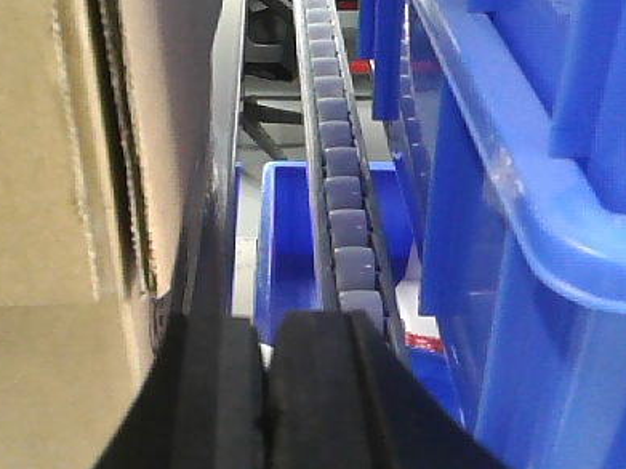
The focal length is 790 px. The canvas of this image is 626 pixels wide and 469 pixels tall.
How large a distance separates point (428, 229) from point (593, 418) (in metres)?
0.135

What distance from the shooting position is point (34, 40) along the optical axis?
0.154 metres

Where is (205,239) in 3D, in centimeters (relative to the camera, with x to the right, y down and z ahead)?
(-5.3, 0.2, 38.8)

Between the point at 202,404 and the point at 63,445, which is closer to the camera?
the point at 202,404

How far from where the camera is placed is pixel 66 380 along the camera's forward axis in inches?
8.63

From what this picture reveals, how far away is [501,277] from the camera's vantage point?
0.258 meters

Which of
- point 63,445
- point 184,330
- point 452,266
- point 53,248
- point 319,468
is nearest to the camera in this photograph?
point 319,468

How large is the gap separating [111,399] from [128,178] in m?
0.069

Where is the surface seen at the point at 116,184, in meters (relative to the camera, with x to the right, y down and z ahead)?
(-0.047, -0.012, 0.185)

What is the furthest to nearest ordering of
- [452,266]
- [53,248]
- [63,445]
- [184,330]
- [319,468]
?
[452,266] > [63,445] > [53,248] > [184,330] > [319,468]

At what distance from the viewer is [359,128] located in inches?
23.42

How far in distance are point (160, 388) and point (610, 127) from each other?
0.136 meters

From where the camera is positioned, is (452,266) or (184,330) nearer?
(184,330)

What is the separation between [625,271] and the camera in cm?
18.0

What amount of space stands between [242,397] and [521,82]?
172 mm

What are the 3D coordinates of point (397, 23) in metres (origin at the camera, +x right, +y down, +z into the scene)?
(0.054, -0.134, 0.495)

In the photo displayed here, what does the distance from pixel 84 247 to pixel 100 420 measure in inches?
2.72

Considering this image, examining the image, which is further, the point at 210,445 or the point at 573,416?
the point at 573,416

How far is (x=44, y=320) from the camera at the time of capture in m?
0.207

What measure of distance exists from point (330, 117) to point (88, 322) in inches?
16.76

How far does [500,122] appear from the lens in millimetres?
221

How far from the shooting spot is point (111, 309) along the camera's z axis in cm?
20.7

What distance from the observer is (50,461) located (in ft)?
0.767
